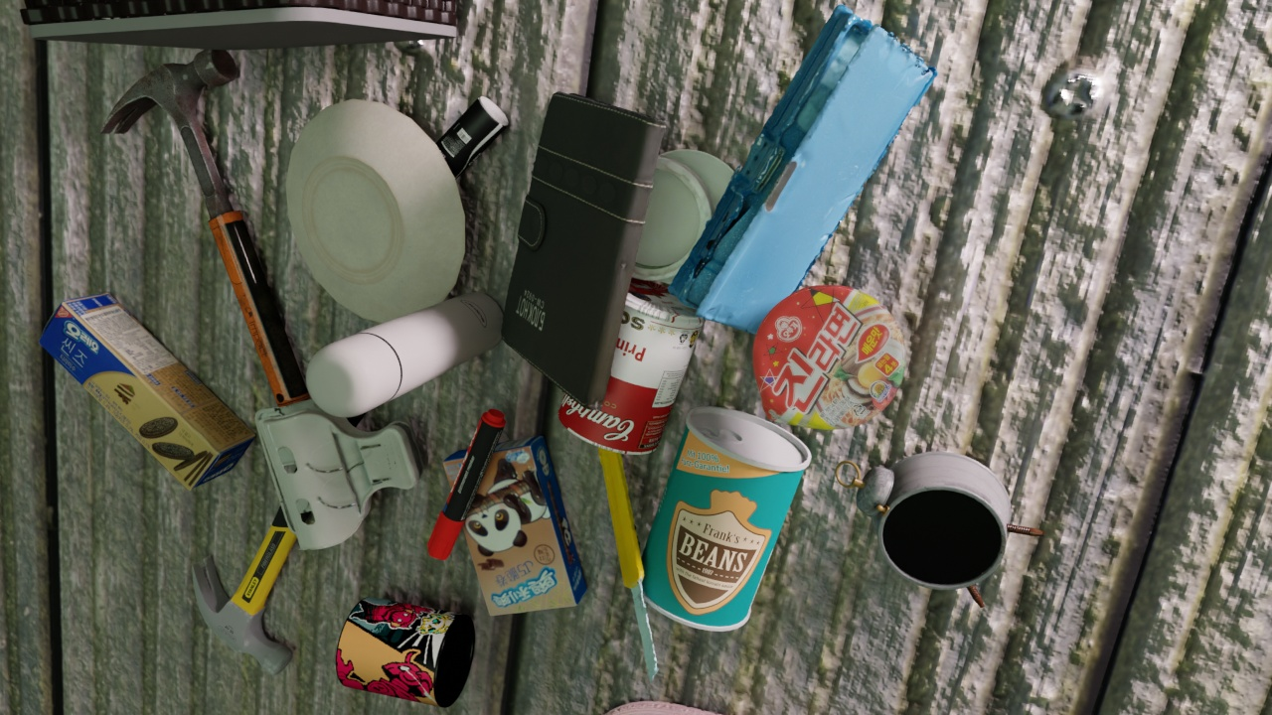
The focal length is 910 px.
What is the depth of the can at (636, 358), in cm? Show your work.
Edge pixels: (678, 299), (593, 445)
Actual span ≈ 13.3 cm
Span in pixels = sqrt((678 - 593)^2 + (445 - 299)^2) = 169 px
Depth = focal length * actual span / span in pixels = 910 * 13.3 / 169 = 71.6 cm
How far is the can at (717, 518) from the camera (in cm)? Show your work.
Edge pixels: (756, 417), (680, 623)
Actual span ≈ 17.3 cm
Span in pixels = sqrt((756 - 680)^2 + (623 - 417)^2) = 220 px
Depth = focal length * actual span / span in pixels = 910 * 17.3 / 220 = 71.6 cm
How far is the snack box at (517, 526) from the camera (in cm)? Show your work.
Edge pixels: (503, 443), (551, 609)
Actual span ≈ 15.3 cm
Span in pixels = sqrt((551 - 503)^2 + (609 - 443)^2) = 173 px
Depth = focal length * actual span / span in pixels = 910 * 15.3 / 173 = 80.5 cm
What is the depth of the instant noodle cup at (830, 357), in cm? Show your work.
Edge pixels: (752, 357), (908, 357)
Actual span ≈ 11.3 cm
Span in pixels = 908 - 752 = 156 px
Depth = focal length * actual span / span in pixels = 910 * 11.3 / 156 = 65.9 cm
